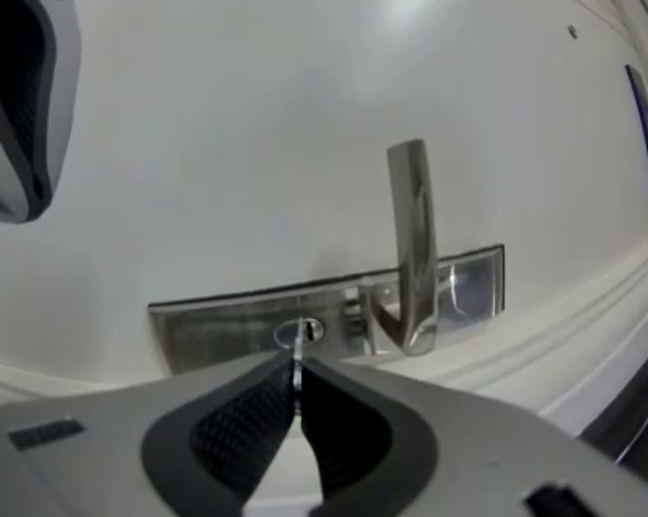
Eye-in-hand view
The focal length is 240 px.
The nearer to the camera, of the key at column 297, row 368 and the keyhole at column 310, row 330, is the key.
The depth of the plate at column 220, row 322 is 7.1 in.
Between the spot at column 279, row 364 and the spot at column 132, row 90, the one that lies farther from the camera is the spot at column 132, row 90.
The camera is separated from the spot at column 258, row 187 by 6.9 in.
Measured point to point, the spot at column 141, row 269 and the keyhole at column 310, row 330 are 5.9 in apart.
The spot at column 141, row 269 has a depth from the camera of 6.8 in.
From the lens, the spot at column 353, row 39 is about 6.4 in away.
